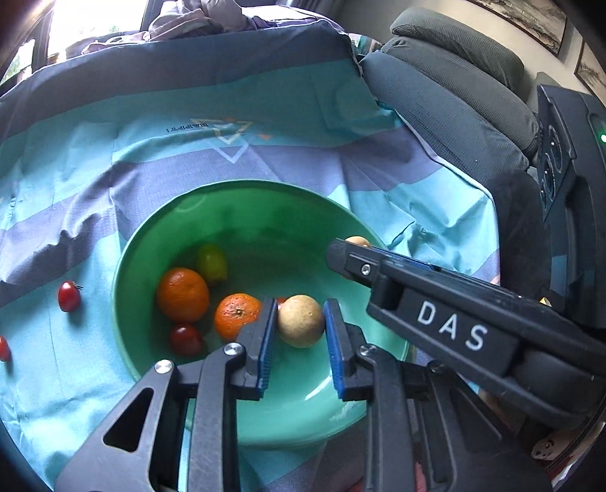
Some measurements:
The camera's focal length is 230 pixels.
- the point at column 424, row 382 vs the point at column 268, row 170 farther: The point at column 268, row 170
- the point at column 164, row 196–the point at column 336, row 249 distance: 24 centimetres
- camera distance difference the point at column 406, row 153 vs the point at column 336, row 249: 38 centimetres
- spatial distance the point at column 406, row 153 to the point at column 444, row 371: 57 centimetres
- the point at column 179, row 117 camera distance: 38 centimetres
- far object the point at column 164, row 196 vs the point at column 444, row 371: The point at column 164, row 196
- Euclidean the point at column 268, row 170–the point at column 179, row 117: 26 centimetres
